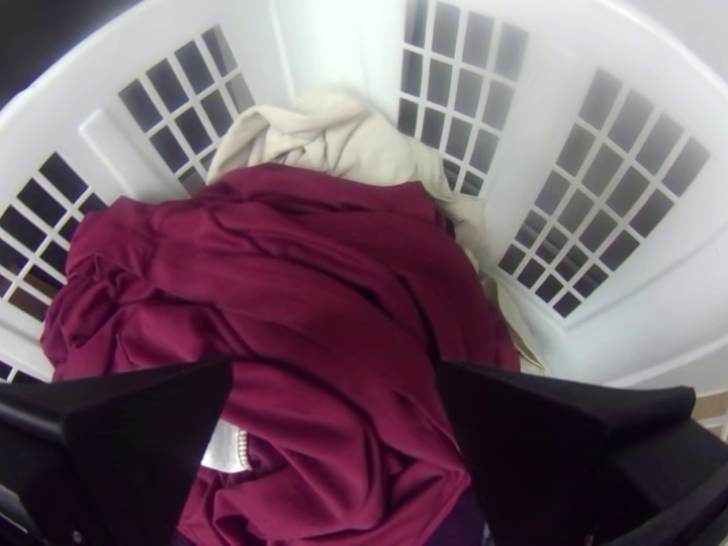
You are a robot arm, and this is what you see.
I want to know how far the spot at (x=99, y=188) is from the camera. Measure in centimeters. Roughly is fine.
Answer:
about 17 centimeters
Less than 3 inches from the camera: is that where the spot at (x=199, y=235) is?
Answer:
no
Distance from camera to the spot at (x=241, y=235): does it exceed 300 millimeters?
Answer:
no
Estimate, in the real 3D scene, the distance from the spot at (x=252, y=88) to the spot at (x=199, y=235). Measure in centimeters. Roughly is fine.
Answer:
about 13 centimeters
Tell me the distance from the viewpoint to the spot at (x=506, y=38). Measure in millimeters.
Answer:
about 157 millimeters
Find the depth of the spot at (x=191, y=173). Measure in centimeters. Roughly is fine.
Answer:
about 22 centimeters
